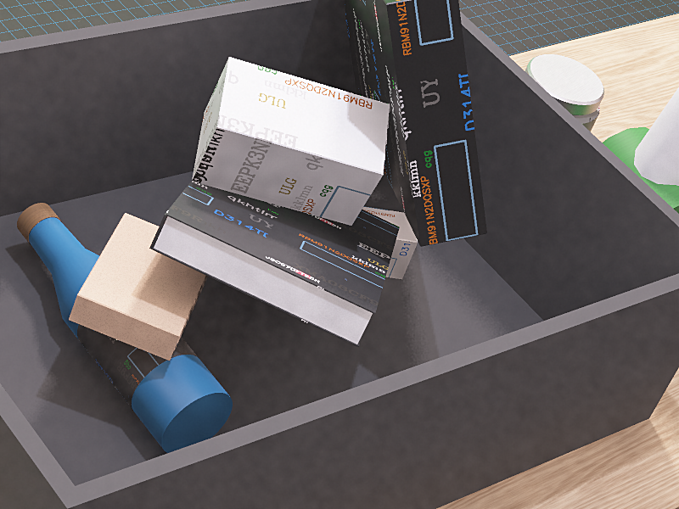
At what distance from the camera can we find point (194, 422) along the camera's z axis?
1.260 meters

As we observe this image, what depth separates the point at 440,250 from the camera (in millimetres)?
1548

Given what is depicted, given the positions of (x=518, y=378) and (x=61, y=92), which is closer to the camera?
(x=518, y=378)

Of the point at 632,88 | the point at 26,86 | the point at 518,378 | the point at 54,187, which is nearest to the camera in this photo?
the point at 518,378

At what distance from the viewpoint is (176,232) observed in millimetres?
1225

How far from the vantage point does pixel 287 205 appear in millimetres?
1331

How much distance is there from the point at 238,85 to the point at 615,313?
31.7 centimetres

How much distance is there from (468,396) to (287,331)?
235mm

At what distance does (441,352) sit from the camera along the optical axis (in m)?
1.446

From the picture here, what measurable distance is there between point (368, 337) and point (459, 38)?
0.947ft

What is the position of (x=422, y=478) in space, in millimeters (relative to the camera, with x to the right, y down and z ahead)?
(59, 159, 1264)

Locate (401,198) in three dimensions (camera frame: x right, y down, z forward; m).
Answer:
(0.048, -0.043, 1.371)

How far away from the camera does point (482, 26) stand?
3734mm

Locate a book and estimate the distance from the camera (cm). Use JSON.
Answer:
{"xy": [283, 255], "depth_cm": 124.9}

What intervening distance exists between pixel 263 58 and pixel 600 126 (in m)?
0.441

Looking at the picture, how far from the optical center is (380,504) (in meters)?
1.249

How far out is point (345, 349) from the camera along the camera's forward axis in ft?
4.643

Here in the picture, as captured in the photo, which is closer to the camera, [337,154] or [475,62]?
[337,154]
